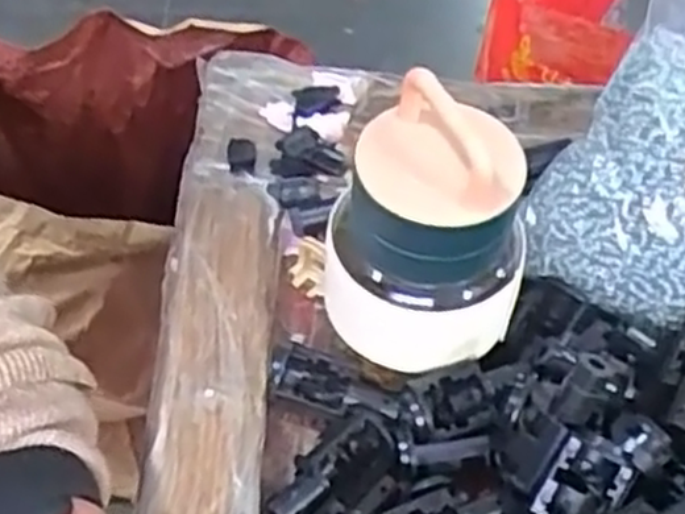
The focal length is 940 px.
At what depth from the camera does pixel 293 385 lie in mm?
388

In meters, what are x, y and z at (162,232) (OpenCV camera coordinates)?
(-0.128, -0.017, 0.667)

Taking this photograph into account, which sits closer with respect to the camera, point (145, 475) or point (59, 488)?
point (59, 488)

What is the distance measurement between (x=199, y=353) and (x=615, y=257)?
0.174m

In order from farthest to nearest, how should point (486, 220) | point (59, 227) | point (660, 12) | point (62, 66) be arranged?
point (62, 66) > point (59, 227) > point (660, 12) > point (486, 220)

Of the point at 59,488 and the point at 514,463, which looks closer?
the point at 59,488

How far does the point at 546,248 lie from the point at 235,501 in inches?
6.48

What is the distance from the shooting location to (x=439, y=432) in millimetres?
360

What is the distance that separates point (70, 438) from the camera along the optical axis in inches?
11.93

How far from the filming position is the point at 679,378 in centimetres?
35.3

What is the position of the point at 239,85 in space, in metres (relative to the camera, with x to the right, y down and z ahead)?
(-0.054, -0.090, 0.488)

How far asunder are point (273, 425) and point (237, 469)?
0.032 metres

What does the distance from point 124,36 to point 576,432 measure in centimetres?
60.9

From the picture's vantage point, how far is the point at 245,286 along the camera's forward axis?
0.409 metres

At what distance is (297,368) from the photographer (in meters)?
0.389

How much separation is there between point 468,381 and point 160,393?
0.124 metres

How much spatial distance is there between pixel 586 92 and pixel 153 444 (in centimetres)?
26.8

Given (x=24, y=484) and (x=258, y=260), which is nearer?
(x=24, y=484)

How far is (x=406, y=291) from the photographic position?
34.6 cm

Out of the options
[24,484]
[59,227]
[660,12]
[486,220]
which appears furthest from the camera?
[59,227]

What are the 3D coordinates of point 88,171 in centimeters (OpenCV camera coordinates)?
(-24.1, -8.1, 88.9)

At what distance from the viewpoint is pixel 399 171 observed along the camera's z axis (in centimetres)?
32.8

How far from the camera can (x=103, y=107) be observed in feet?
2.853
